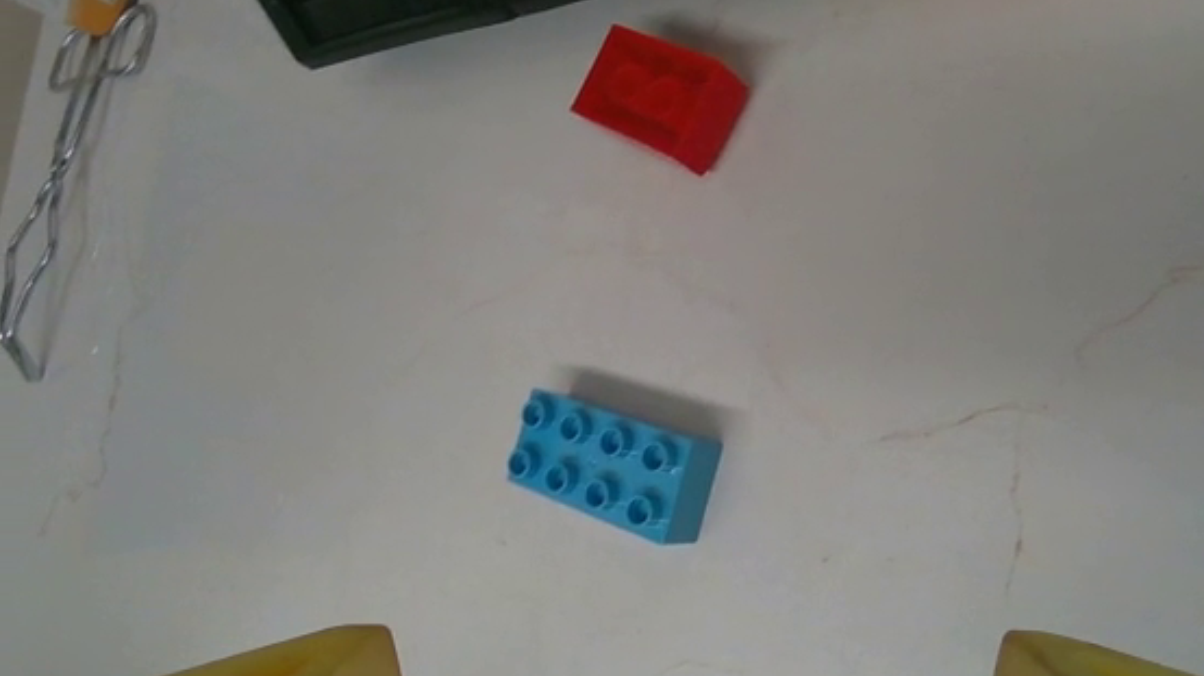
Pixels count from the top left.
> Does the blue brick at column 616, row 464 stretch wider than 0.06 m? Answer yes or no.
no
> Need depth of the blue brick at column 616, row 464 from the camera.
25.6 cm
